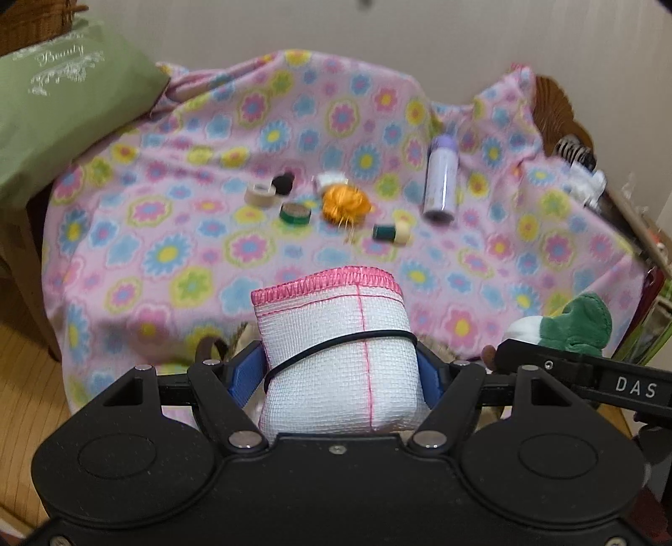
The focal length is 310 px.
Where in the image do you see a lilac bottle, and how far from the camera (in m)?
(441, 181), 0.568 m

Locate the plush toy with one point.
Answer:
[576, 324]

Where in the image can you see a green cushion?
(55, 109)

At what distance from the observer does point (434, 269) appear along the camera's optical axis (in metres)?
0.454

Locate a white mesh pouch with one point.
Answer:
(336,349)

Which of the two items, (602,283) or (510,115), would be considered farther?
(510,115)

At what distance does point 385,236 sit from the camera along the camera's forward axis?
47.6cm

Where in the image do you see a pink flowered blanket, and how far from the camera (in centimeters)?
(168,235), 36.6 centimeters

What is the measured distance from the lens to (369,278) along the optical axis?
136mm

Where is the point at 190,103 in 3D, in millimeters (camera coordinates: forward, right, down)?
(505, -297, -339)

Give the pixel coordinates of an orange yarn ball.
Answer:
[345, 204]

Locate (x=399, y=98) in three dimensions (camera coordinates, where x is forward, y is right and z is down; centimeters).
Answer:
(54.5, 11.9, -34.9)

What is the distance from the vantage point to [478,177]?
598 millimetres

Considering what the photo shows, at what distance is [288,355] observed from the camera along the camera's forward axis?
0.118m

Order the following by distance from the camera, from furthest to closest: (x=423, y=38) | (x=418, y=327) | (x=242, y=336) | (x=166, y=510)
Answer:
(x=423, y=38), (x=418, y=327), (x=242, y=336), (x=166, y=510)

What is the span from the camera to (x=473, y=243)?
1.800 feet

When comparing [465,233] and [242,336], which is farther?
[465,233]

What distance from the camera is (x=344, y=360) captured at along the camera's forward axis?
0.112 meters

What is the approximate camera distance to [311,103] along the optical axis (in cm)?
53.8

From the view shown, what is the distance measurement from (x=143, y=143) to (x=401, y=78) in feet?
1.671

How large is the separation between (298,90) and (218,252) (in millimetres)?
370

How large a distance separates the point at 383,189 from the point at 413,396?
0.535m

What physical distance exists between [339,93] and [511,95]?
36.3cm
